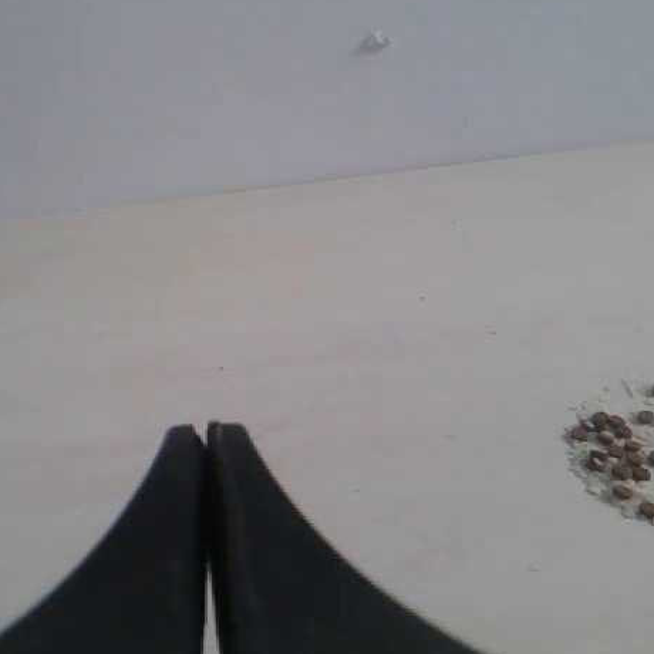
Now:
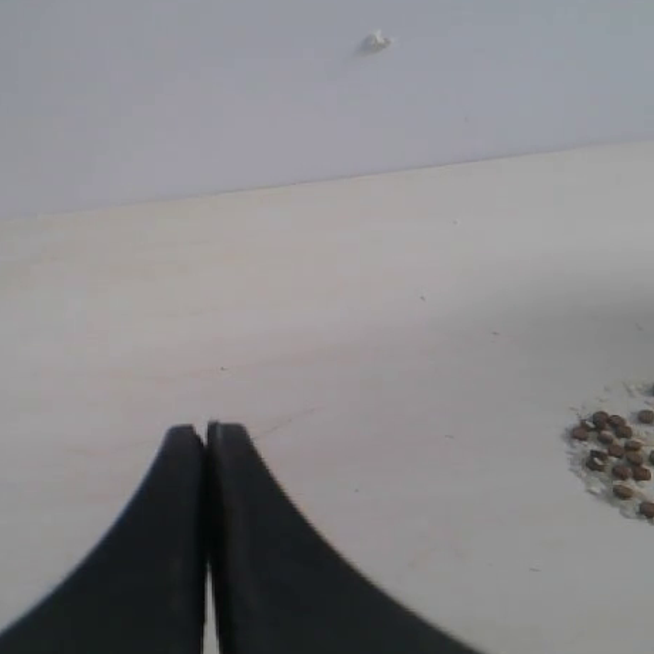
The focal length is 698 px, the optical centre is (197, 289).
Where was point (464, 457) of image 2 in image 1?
[464, 457]
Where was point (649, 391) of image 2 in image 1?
[648, 392]
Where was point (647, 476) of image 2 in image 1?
[647, 477]
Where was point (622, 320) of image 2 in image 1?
[621, 320]
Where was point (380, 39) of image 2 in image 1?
[380, 38]
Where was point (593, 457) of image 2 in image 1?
[593, 457]
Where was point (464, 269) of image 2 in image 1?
[464, 269]
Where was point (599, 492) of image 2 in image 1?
[598, 493]
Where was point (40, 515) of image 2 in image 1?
[40, 515]
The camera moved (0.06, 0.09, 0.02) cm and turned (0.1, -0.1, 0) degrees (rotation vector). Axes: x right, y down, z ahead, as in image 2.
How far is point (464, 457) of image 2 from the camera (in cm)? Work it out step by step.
Match in image 1: (464, 457)
Lens distortion: small
Corrected for the turn = (464, 457) rotated by (-0.1, 0.1, 0) degrees = (466, 458)
Parallax in x = 466 - 464 = 2 px, too small to triangulate
Depth by eye ≈ 36.1 cm
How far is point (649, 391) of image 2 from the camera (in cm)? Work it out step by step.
Match in image 1: (648, 392)
Lens distortion: too large to triangulate
Depth by eye ≈ 38.3 cm
